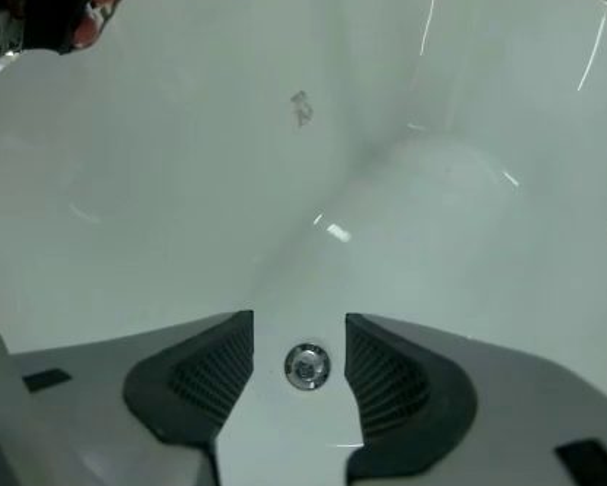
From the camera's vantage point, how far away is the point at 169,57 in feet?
0.564

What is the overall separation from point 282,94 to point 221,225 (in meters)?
0.226

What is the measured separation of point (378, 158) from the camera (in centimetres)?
50.3

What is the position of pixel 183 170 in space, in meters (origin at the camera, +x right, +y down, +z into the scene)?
(-0.155, -0.089, 0.251)

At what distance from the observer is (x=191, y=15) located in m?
0.155

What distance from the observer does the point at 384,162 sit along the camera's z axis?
49.8 cm

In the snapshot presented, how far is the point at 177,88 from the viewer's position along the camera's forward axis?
0.646ft

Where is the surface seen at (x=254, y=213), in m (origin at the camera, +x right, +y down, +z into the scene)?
(-0.081, -0.047, 0.357)

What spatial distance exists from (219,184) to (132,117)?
0.472 feet

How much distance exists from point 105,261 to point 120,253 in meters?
0.021

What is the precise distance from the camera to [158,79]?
6.98 inches

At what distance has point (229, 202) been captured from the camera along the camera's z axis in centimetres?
31.8

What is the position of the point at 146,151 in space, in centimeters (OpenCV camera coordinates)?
(-18.4, -10.0, 20.9)

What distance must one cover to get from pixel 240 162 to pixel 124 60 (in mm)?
198

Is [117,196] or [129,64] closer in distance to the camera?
[129,64]

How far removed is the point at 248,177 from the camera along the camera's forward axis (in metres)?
0.323

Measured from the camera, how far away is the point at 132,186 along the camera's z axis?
21.4 centimetres

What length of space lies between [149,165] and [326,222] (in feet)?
1.057

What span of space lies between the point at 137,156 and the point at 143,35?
0.455 ft

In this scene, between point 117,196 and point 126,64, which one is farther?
point 117,196
